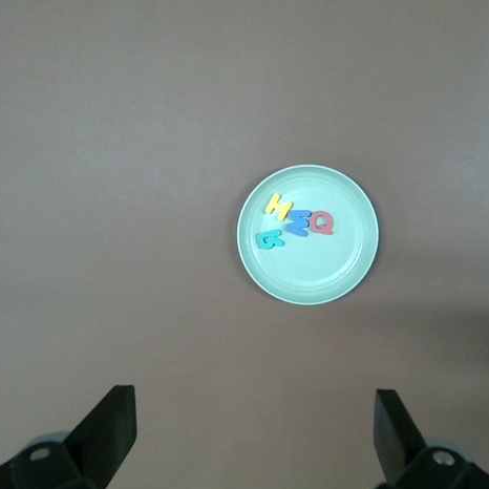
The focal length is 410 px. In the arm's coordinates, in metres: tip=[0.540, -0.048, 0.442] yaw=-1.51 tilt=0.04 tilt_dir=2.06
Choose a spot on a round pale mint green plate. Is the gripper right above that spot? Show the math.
Round pale mint green plate: pixel (316, 268)
Where the gripper would land: (287, 266)
Error right in the picture ≈ 0.043 m
Error up in the picture ≈ -0.003 m
Picture right, in the arm's axes = (cos(yaw), sin(yaw)) = (cos(-1.51), sin(-1.51)) = (0.061, -0.998)
Picture up, in the arm's axes = (-sin(yaw), cos(yaw)) = (0.998, 0.061)
Move = error right × picture right + error up × picture up = 0.043 × (0.061, -0.998) + (-0.003) × (0.998, 0.061) = (0.000, -0.043) m
Goal = tip + move = (0.540, -0.048) + (0.000, -0.043) = (0.540, -0.091) m
Distance to move = √(0.000² + (-0.043)²) = 0.043 m
Lined up (within 0.02 m)? 0.043 ≥ 0.02, so no
